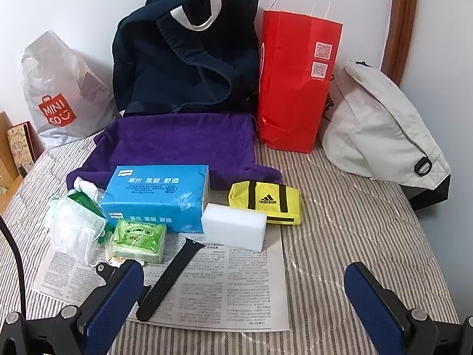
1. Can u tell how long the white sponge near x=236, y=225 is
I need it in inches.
3.3 in.
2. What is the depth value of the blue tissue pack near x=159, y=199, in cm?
30.4 cm.
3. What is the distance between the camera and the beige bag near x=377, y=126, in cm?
33.9 cm.
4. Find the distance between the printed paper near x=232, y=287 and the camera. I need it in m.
0.280 m.
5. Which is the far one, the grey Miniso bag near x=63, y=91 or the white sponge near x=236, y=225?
The grey Miniso bag.
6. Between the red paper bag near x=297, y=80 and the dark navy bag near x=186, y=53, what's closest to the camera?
The red paper bag.
